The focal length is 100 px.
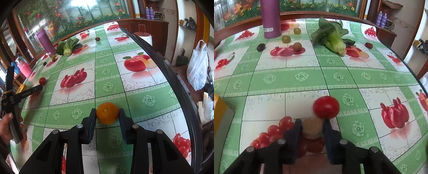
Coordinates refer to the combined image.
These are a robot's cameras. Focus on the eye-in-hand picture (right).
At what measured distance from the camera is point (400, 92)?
0.657 feet

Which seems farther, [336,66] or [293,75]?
[336,66]

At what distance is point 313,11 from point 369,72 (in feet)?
3.359

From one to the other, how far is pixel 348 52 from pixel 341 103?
6.98 inches

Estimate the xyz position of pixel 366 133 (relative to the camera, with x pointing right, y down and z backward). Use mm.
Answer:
(66, 64, -127)

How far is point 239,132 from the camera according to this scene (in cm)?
9.9

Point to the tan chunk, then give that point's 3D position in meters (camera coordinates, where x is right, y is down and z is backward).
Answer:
(313, 128), at (-0.008, 0.046, -0.109)

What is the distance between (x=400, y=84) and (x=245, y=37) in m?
0.558

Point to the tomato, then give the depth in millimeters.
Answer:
(325,107), 119 millimeters

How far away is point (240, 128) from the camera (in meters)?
0.103

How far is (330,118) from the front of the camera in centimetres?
12.5

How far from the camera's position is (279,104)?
0.139 metres

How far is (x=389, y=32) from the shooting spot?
1.031 metres

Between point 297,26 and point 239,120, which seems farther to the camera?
point 297,26

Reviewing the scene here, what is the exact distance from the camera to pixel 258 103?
0.134 metres

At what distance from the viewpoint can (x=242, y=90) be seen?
0.475 ft

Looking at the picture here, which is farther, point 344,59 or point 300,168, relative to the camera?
point 344,59

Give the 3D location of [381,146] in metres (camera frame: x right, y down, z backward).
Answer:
(0.091, 0.083, -0.115)
